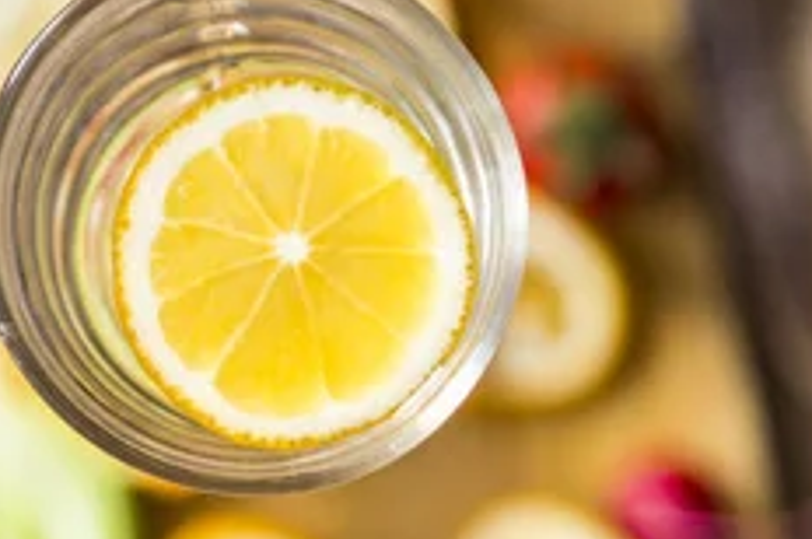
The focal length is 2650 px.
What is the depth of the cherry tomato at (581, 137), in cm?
63.4
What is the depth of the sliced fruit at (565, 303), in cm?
63.3
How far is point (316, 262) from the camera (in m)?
0.444
